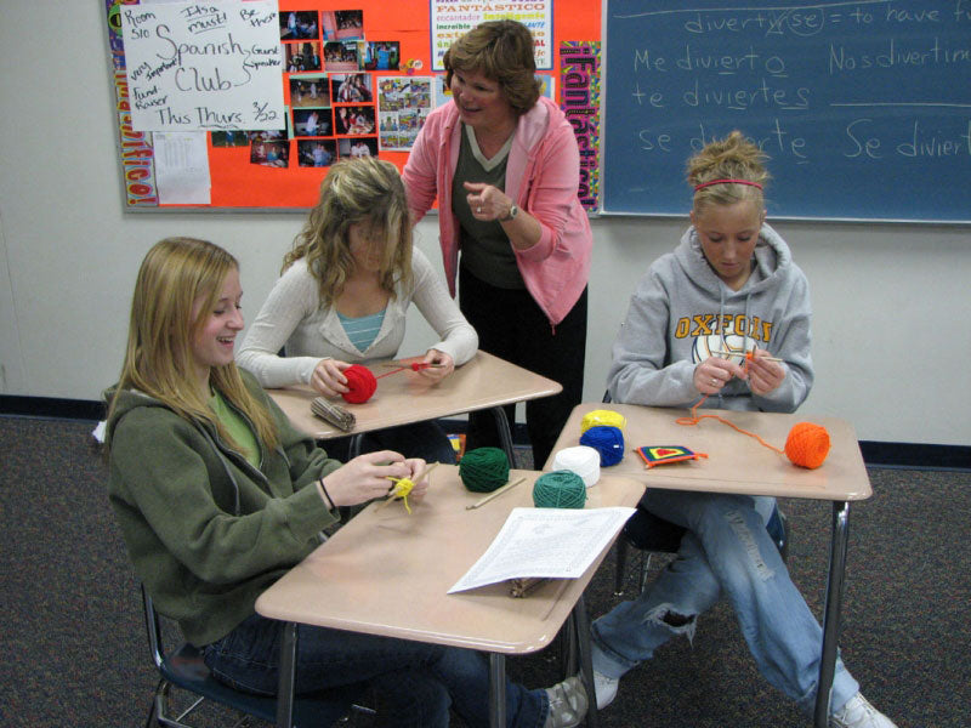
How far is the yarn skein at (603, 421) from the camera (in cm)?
168.8
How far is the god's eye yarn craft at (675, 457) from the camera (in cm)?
157.6
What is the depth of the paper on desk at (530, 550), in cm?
121.2
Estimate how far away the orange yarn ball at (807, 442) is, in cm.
153.7
